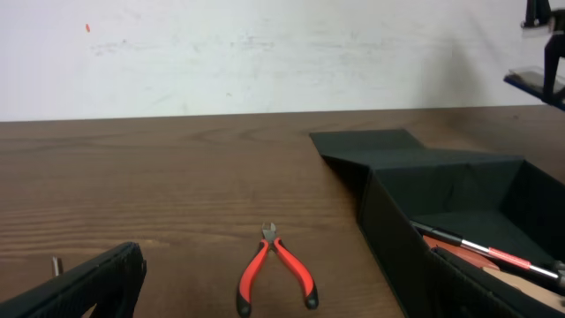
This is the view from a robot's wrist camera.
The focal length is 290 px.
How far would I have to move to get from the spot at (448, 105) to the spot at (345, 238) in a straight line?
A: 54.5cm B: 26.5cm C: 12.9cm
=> A
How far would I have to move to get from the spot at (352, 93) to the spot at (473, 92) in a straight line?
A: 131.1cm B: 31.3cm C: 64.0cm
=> B
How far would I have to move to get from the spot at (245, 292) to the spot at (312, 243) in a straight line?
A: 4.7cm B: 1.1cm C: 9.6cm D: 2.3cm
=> C
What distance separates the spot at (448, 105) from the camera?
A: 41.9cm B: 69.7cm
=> B
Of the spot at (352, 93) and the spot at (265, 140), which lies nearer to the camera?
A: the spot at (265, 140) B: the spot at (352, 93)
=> A
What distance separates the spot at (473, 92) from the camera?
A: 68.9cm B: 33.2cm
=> A
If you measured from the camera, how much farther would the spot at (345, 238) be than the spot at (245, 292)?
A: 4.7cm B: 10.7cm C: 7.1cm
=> C
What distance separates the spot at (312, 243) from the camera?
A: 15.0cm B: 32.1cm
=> B
